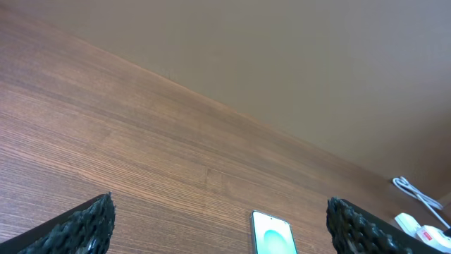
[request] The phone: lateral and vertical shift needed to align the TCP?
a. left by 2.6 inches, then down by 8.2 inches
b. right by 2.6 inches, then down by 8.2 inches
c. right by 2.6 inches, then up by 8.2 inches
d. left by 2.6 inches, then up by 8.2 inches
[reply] b.
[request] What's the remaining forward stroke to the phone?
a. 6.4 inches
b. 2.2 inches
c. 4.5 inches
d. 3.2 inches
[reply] a.
